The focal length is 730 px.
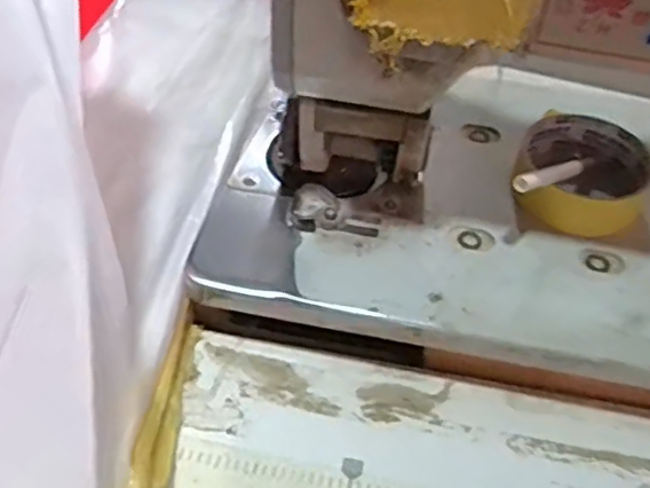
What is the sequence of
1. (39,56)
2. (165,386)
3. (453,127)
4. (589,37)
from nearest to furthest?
(39,56) < (589,37) < (165,386) < (453,127)

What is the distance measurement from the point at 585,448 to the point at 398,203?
0.18 metres

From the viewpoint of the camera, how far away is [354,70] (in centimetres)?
35.6

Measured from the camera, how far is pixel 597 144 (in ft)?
1.56

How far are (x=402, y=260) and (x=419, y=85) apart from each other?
0.351ft

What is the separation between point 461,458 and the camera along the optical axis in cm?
39.5

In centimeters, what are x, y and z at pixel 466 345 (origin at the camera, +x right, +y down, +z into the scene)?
(7.6, 5.4, 39.0)

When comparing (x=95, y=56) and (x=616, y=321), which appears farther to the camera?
(x=95, y=56)

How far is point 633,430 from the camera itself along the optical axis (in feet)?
1.35

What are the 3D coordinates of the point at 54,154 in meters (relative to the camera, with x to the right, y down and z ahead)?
(-0.106, -0.035, 0.286)

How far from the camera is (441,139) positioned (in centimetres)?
49.9

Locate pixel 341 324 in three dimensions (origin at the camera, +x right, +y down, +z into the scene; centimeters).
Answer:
(0.9, 4.4, 39.7)

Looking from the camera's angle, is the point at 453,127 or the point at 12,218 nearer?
the point at 12,218

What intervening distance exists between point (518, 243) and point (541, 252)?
0.01 m

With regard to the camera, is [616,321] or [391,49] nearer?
[391,49]

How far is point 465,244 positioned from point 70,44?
247mm

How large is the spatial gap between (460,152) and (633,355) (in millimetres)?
176

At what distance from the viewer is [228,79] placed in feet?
1.79

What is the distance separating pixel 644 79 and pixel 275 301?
215 millimetres

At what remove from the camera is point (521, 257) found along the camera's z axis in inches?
16.75

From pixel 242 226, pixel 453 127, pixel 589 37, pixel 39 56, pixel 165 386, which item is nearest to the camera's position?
pixel 39 56

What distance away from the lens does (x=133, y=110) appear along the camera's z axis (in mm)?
511

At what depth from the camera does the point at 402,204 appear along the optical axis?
44.7cm
